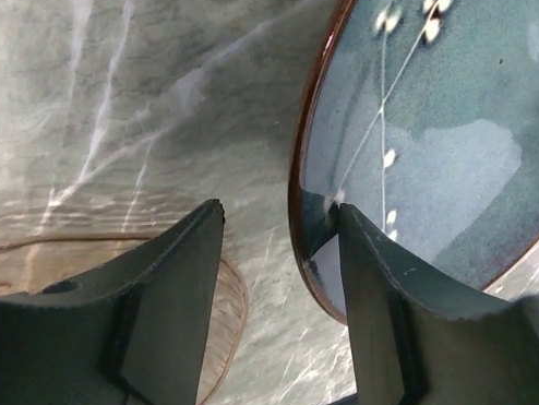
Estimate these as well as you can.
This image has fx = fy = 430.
Tell me whether the round dark teal glazed plate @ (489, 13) is left or right of the end effector. Answer: right
How far forward until the jaws are level with the round dark teal glazed plate? Answer: approx. 6.1 cm
